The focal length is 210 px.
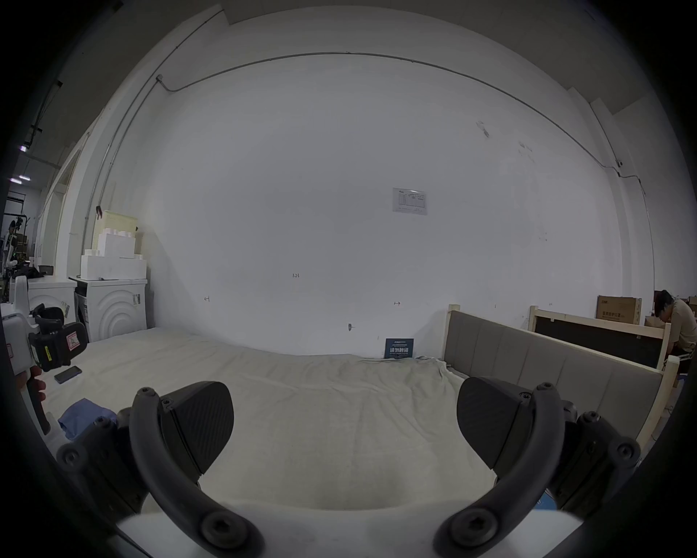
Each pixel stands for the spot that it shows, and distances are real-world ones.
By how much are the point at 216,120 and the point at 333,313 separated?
6.188 ft

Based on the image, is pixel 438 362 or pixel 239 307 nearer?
pixel 438 362

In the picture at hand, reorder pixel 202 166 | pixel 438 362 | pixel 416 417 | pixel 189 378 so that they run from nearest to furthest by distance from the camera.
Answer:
1. pixel 416 417
2. pixel 189 378
3. pixel 438 362
4. pixel 202 166

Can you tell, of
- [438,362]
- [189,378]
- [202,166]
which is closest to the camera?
[189,378]

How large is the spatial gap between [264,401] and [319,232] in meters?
0.934

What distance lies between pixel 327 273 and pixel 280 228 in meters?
0.407

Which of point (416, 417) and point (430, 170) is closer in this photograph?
point (416, 417)

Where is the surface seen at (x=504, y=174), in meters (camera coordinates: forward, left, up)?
(1.204, -1.254, 0.848)

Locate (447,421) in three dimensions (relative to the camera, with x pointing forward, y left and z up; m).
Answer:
(0.510, -0.317, -0.455)

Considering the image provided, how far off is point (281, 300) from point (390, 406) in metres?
0.854

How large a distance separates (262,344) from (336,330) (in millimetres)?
483

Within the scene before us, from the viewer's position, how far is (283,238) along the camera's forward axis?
119.7 centimetres

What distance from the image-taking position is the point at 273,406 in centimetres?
59.0

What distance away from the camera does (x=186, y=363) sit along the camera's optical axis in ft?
2.398

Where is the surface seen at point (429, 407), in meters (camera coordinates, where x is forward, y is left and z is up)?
(0.603, -0.285, -0.452)

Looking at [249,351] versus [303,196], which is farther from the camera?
[303,196]

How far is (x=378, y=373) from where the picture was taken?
920 millimetres

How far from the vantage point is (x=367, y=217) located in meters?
1.203

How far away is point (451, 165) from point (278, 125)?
50.72 inches

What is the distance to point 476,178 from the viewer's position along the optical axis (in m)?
1.203

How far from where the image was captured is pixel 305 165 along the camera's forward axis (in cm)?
119.5

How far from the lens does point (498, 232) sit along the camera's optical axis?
120.7cm

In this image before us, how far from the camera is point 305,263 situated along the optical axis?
3.935ft
